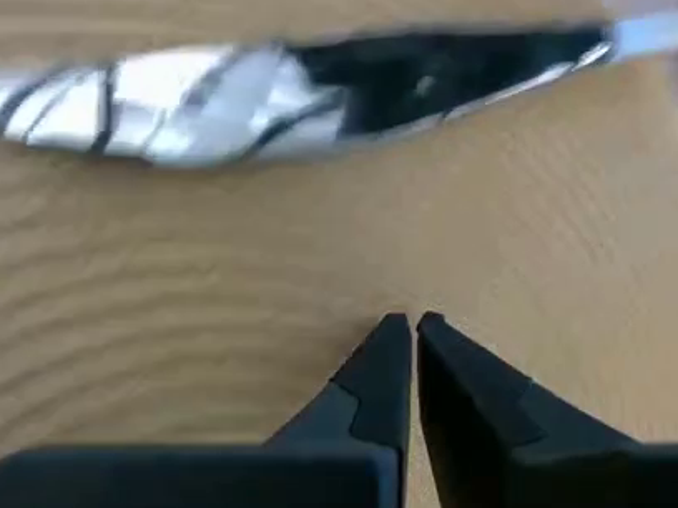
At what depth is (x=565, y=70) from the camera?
0.382 ft

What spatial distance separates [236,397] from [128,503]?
60 mm

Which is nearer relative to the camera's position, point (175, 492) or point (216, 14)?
point (175, 492)

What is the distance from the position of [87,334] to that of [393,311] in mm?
54

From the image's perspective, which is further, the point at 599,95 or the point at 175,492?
the point at 599,95

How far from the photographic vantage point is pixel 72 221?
81mm

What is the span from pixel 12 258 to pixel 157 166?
24 millimetres

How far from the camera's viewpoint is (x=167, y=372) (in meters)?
0.089

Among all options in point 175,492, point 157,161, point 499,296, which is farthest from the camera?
point 499,296

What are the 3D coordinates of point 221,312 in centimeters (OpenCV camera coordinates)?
(-1.9, 1.0, 9.2)

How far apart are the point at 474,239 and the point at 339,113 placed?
0.041 metres

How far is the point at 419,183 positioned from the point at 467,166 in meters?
0.013

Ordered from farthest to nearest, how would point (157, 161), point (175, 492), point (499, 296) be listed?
point (499, 296) > point (157, 161) > point (175, 492)

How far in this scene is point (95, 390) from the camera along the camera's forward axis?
8.5 cm

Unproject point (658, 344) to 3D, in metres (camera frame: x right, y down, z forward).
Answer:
(0.089, 0.025, 0.144)

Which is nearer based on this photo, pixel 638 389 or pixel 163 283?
pixel 163 283

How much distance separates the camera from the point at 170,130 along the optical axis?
0.084m

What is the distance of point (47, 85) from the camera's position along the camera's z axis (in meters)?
0.078

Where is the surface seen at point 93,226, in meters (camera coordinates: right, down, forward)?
(-0.037, -0.004, 0.083)

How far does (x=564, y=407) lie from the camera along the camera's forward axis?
0.217ft

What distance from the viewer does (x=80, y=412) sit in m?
0.084

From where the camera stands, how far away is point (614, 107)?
5.15 inches

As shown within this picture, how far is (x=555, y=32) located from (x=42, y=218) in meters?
0.106
